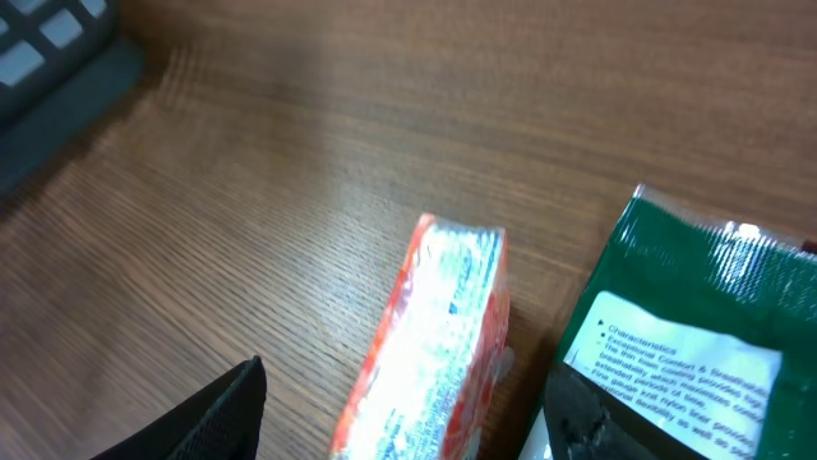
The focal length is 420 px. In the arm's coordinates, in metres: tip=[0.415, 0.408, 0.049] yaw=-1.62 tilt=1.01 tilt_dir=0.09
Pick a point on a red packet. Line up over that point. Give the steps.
Red packet: pixel (415, 410)
Going straight down, the gripper lands at: (406, 383)
Offset right in the image ≈ 0.002 m
Offset up in the image ≈ -0.006 m
Image right, in the arm's axes = (cos(yaw), sin(yaw)) = (cos(-1.62), sin(-1.62)) = (-0.049, -0.999)
Image up, in the arm's axes = (-sin(yaw), cos(yaw)) = (0.999, -0.049)
Move = offset right × image right + offset up × image up = 0.002 × (-0.049, -0.999) + (-0.006) × (0.999, -0.049) = (-0.006, -0.002) m
New position = tip + move = (0.415, 0.408) + (-0.006, -0.002) = (0.409, 0.406) m
Distance to move = √((-0.006)² + (-0.002)²) = 0.006 m
Lined up before the move (within 0.02 m)? 0.006 < 0.02, so yes
